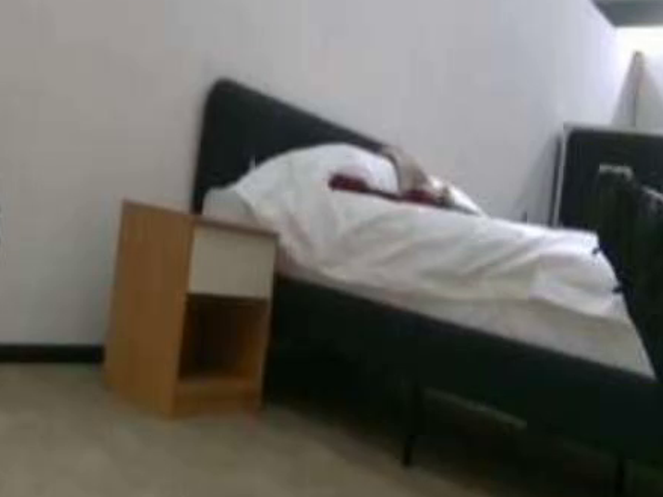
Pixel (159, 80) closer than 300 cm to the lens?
yes
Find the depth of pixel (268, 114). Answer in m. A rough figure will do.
roughly 2.96 m
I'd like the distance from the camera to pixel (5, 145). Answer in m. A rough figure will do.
roughly 2.11 m
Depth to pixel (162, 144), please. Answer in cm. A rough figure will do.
roughly 259 cm
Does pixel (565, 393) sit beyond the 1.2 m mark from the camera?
yes
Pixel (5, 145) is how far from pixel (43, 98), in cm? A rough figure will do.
roughly 17 cm
